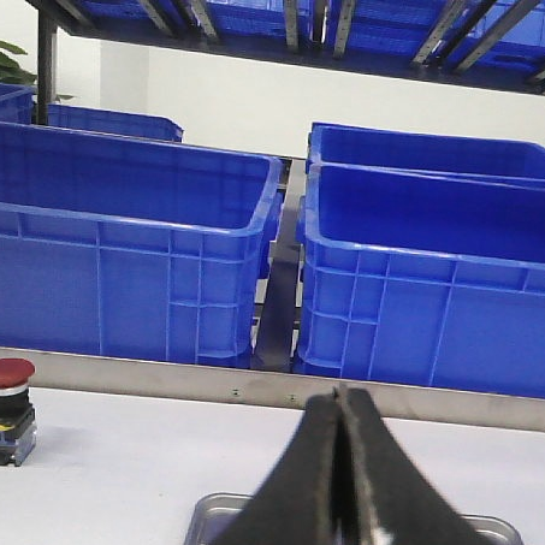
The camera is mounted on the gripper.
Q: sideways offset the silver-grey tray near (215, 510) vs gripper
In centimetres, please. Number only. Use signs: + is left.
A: +8.7
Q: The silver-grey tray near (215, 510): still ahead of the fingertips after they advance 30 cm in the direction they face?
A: No
